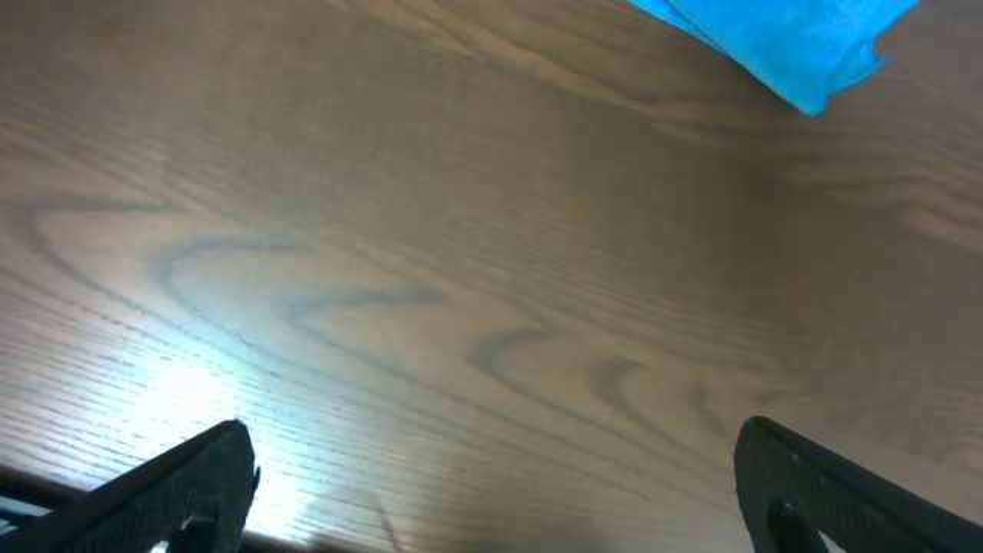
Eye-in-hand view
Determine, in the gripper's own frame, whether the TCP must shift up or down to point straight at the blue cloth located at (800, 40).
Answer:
up
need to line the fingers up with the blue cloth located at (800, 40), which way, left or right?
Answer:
right
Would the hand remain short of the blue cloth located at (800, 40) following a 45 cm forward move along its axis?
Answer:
no
